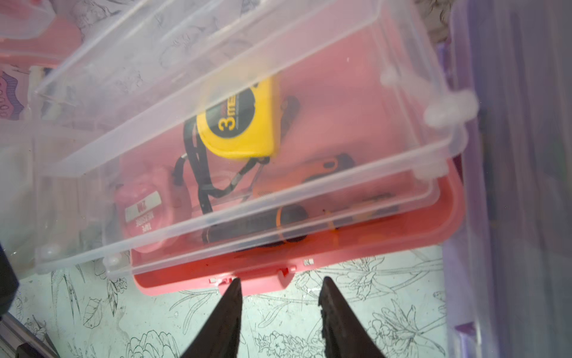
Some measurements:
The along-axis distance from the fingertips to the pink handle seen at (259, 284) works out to 3.0 cm.
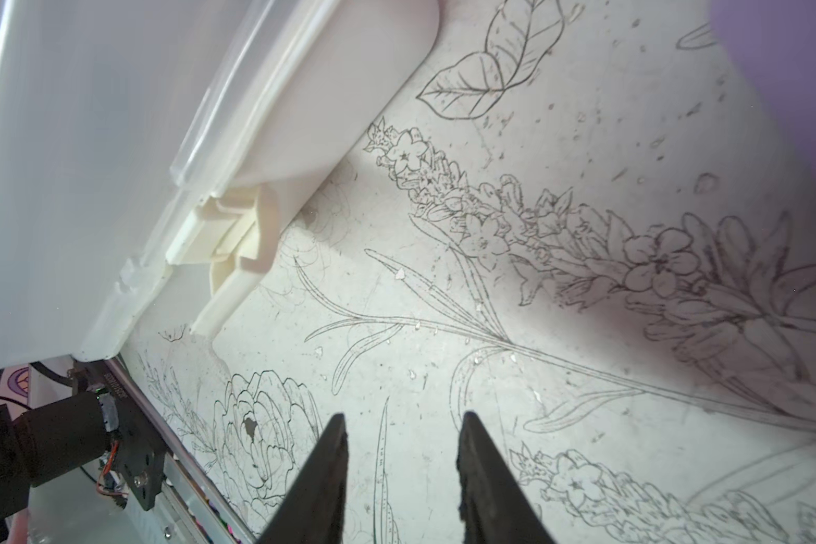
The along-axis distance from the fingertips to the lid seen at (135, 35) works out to 3.6 cm.
